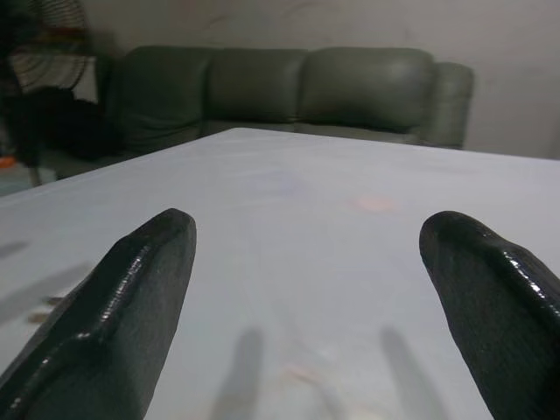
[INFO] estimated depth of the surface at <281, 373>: 18.1cm
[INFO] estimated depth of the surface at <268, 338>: 20.4cm
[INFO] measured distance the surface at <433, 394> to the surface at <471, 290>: 12.2cm
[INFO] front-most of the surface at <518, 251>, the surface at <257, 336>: the surface at <518, 251>
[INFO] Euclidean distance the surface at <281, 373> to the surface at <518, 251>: 14.0cm
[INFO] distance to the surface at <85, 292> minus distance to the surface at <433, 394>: -10.9cm
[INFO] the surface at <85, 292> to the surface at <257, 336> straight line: 15.6cm
